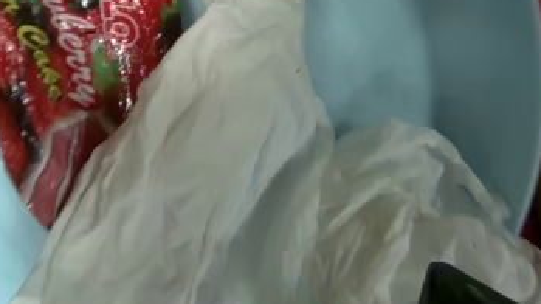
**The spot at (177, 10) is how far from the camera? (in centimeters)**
Approx. 11.5 cm

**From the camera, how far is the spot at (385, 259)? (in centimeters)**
Approx. 12.1 cm

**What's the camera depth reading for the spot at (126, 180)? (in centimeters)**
Approx. 10.7 cm

